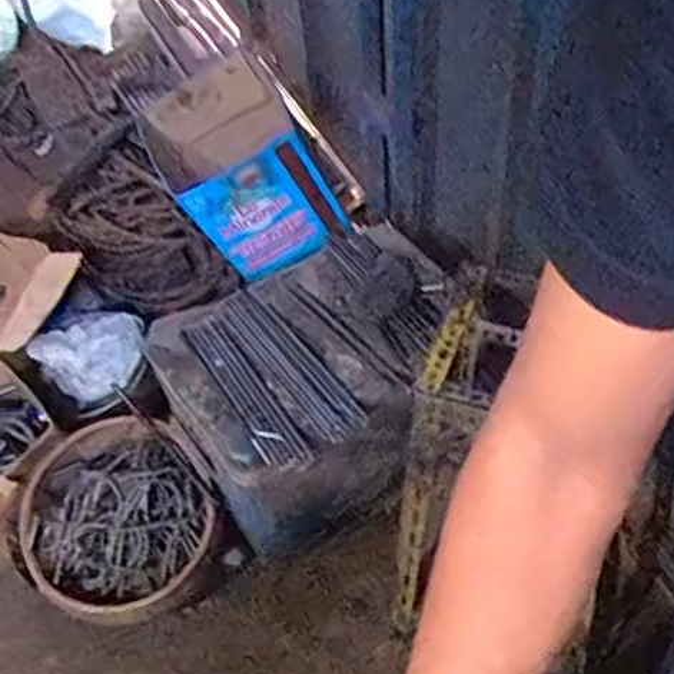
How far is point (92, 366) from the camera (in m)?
1.51
